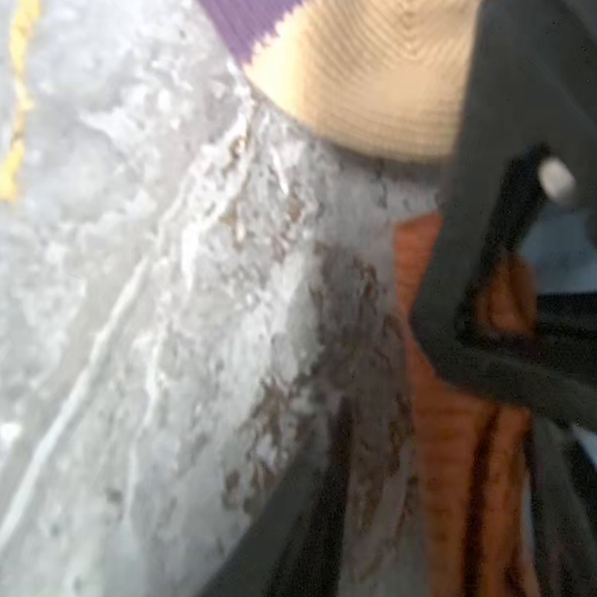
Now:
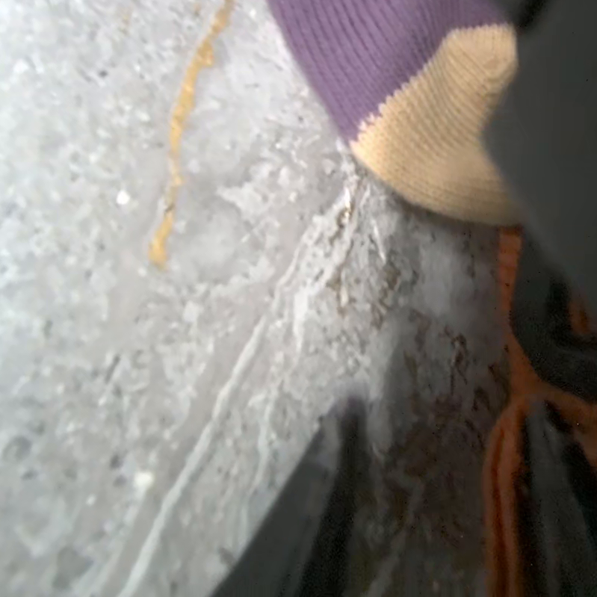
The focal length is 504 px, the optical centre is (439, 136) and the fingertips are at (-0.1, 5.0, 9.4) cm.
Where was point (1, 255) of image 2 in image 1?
out of view
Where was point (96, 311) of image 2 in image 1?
out of view
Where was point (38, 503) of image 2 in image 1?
out of view
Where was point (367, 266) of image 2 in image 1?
[266, 198]
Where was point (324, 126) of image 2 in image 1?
[212, 44]
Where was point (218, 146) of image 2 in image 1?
[77, 63]
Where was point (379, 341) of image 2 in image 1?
[281, 275]
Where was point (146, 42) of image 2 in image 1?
out of view
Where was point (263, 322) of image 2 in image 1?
[145, 261]
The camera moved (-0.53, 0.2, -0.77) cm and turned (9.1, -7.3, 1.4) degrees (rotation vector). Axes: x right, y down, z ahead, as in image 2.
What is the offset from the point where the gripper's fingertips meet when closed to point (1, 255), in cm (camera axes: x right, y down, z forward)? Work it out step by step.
Match in image 1: out of view, so can't triangulate
Estimated depth ≈ 8.0 cm
Right of the camera = (x - centre x) × depth / focal length = (1 - 439) × 8.0 / 504 = -7.0 cm
Down from the camera = (y - centre y) × depth / focal length = (255 - 136) × 8.0 / 504 = 1.9 cm
From the fingertips = (right, down, depth) - fingertips = (-7.0, 1.9, 8.0) - (-0.1, 5.0, 9.4) = (-6.9, -3.1, -1.4) cm
Would closing now pinch that exact spot? no
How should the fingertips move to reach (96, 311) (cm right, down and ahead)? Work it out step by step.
Match in image 1: out of view, so can't triangulate
Estimated depth ≈ 8.4 cm
Right of the camera ≈ -5.7 cm
Down from the camera ≈ 2.7 cm
From the fingertips = (right, down, depth) - fingertips = (-5.7, 2.7, 8.4) - (-0.1, 5.0, 9.4) = (-5.6, -2.3, -1.0) cm
Would closing now pinch that exact spot? no
